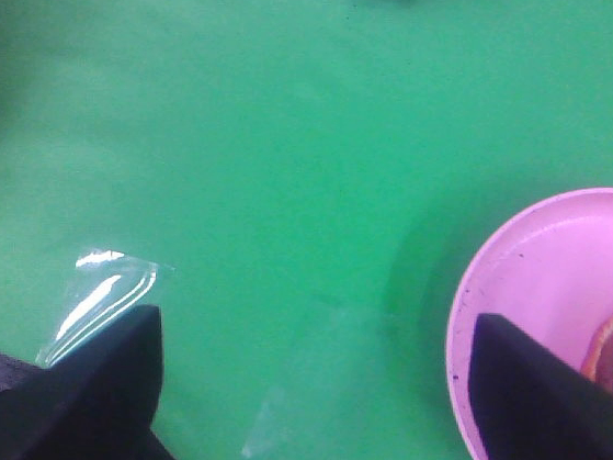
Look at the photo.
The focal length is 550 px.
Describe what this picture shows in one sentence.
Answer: A pink plate or shallow dish holding a partly visible brownish-red item sits at the right on a shiny green surface, with dark gripper parts along the bottom edge.
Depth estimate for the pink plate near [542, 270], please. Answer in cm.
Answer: 34.9 centimetres.
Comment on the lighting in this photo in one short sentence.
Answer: The scene is brightly lit, with white glare reflecting off the green surface.
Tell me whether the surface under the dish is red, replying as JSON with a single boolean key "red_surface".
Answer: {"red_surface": false}
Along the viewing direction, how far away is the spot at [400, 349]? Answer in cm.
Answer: 34.3 centimetres.
